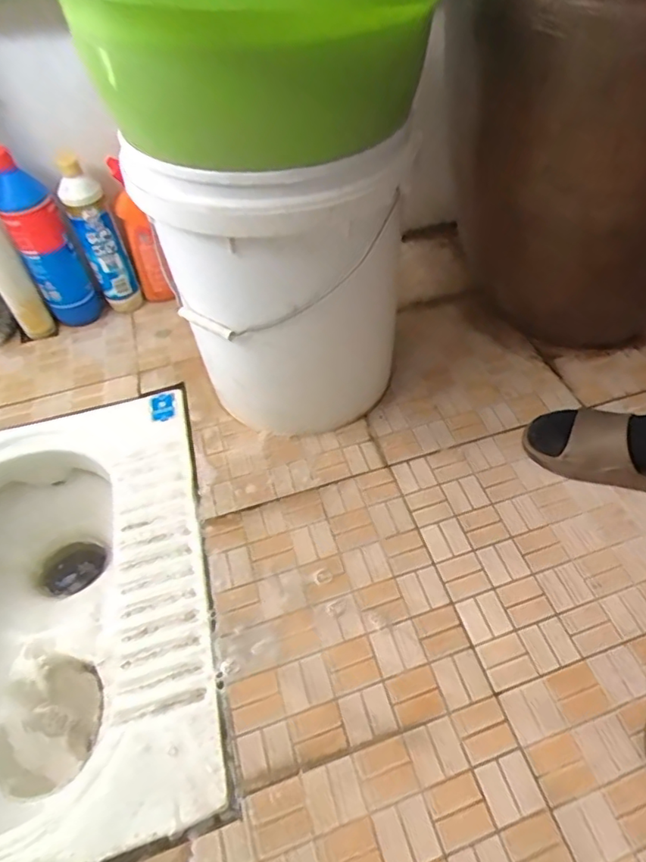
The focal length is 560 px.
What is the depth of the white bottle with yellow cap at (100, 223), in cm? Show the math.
Edge pixels: (62, 154), (132, 311)
True size ≈ 25.2 cm
Apparent size = √((132 - 62)² + (311 - 154)²) = 172 px
Distance = focal length · true size / apparent size = 560 · 25.2 / 172 = 82.0 cm
